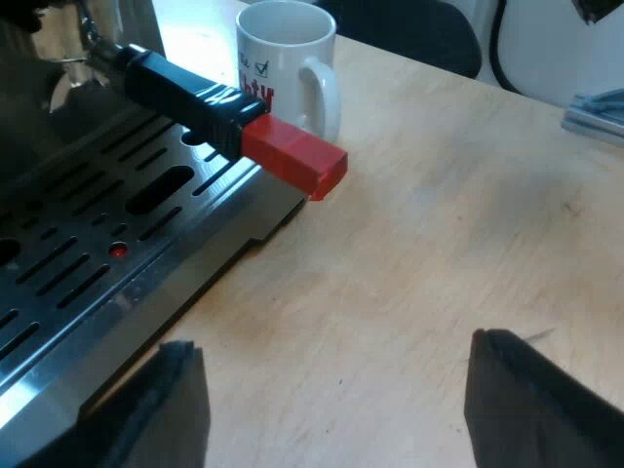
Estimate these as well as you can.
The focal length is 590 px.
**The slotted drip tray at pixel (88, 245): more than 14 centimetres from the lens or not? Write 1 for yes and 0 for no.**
1

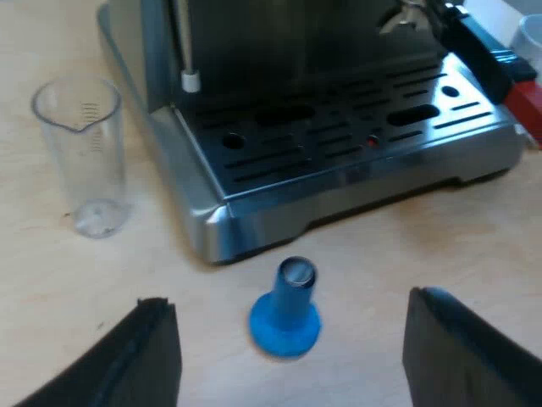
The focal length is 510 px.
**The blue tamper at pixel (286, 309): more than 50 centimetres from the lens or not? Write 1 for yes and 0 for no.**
0

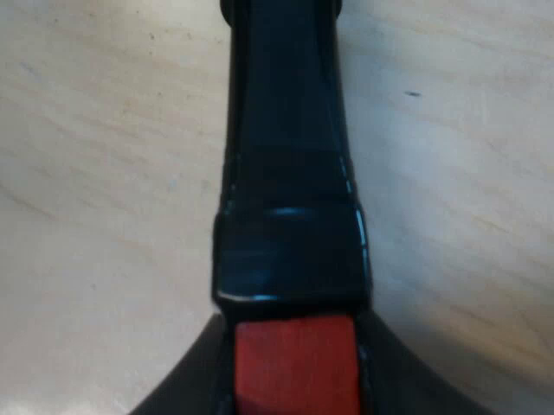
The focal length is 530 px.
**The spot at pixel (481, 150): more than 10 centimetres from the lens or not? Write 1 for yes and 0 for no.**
1

